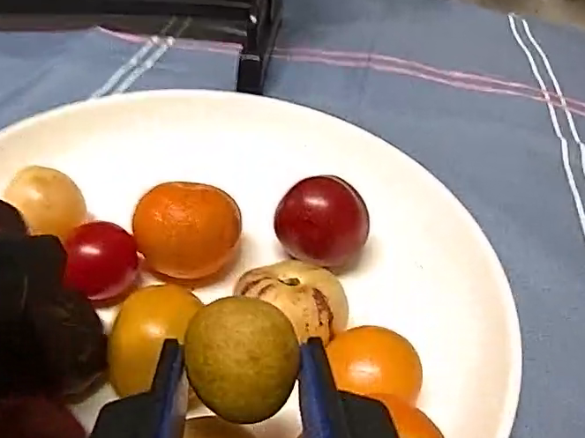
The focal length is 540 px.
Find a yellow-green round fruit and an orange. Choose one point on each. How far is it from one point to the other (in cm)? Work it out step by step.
Yellow-green round fruit: at (241, 345), depth ≈ 11.0 cm
Orange: at (187, 229), depth ≈ 20.3 cm
Offset across the image ≈ 3.0 cm
Depth offset = 20.3 − 11.0 = 9.3 cm
Distance = √(offset across the image² + depth offset²) = √(3.0² + 9.3²) = 9.8 cm
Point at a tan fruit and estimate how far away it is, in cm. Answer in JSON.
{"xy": [299, 289], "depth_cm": 18.1}
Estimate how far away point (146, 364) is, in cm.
16.0
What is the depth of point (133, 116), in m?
0.277
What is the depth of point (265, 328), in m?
0.113
